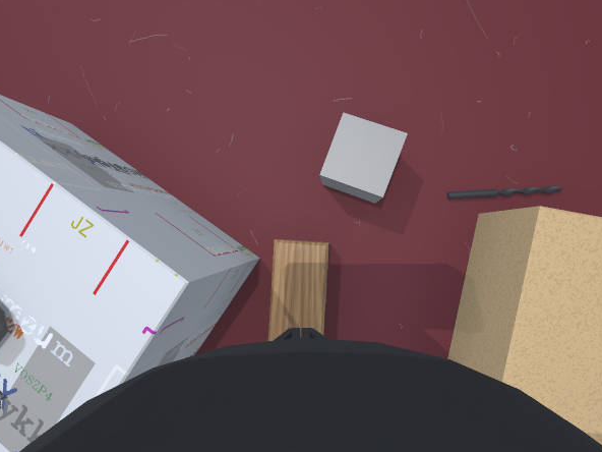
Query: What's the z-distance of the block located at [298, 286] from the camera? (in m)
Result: Roughly 0.180 metres from the viewpoint.
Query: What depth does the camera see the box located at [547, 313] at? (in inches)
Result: Close to 5.1 inches.
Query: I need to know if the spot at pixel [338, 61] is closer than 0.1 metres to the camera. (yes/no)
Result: No
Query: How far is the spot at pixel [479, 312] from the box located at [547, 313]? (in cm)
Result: My estimate is 3.5 centimetres.
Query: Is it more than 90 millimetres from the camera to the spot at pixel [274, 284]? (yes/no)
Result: Yes
